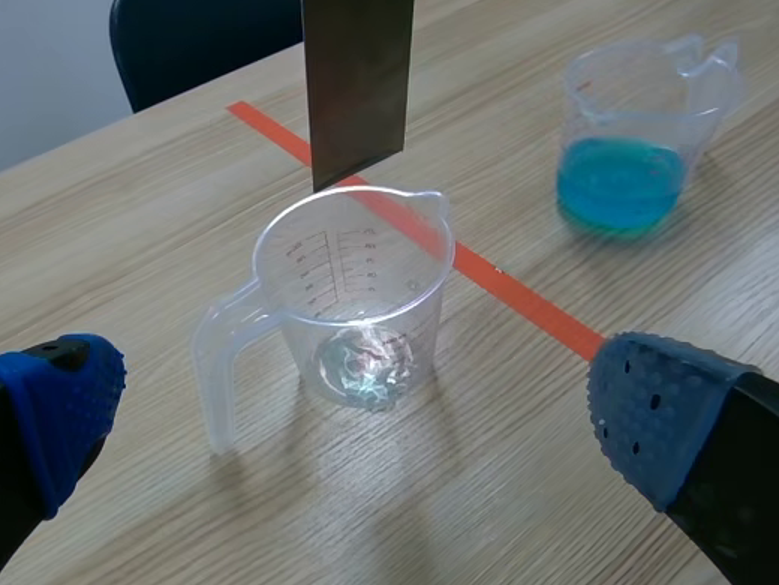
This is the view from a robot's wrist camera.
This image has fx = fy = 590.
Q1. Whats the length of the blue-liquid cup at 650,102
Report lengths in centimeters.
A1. ~11.8 centimeters

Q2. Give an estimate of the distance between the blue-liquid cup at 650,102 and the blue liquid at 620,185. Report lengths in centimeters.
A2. ~7.5 centimeters

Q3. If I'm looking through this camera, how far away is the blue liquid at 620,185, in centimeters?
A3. ~36.0 centimeters

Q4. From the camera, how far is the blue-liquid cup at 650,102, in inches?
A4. ~15.2 inches

